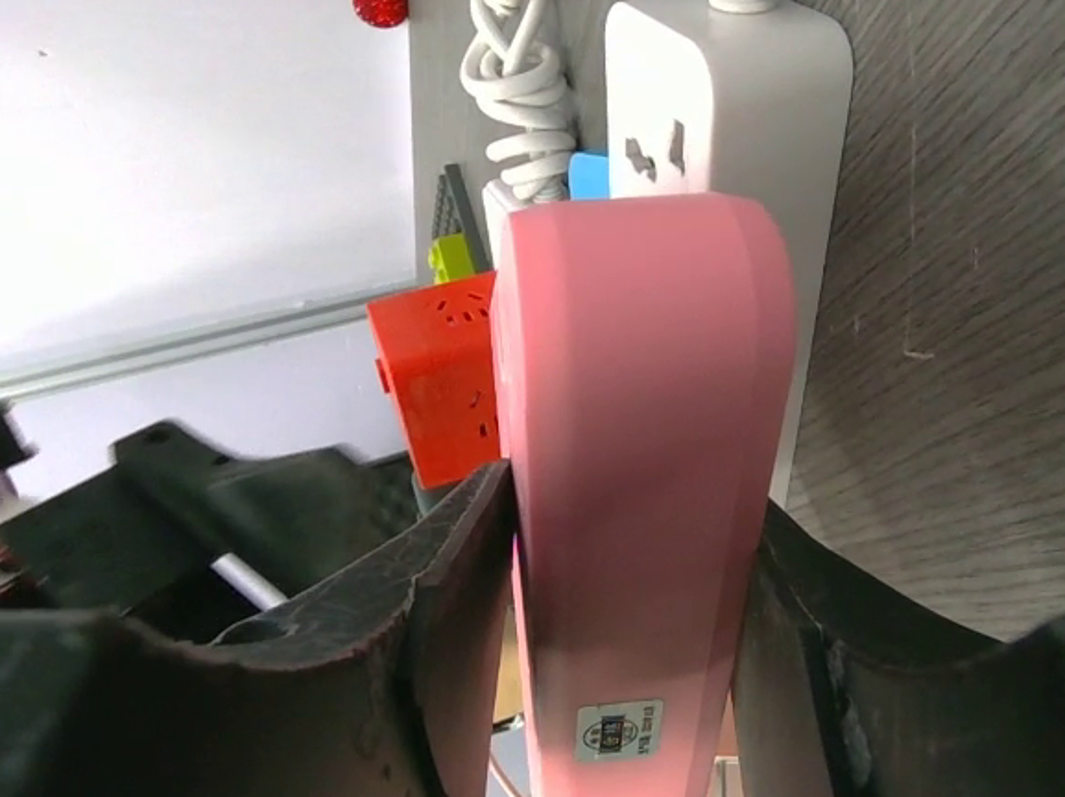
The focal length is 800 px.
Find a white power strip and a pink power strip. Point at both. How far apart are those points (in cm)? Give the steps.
White power strip: at (726, 83), depth ≈ 14.2 cm
Pink power strip: at (645, 292), depth ≈ 9.2 cm
Difference in the image plane ≈ 4.6 cm
Depth difference = 14.2 - 9.2 = 5.0 cm
Straight-line distance = √(difference in the image plane² + depth difference²) = √(4.6² + 5.0²) = 6.8 cm
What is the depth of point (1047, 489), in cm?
13.5
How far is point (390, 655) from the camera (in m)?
0.070
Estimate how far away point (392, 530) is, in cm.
21.7
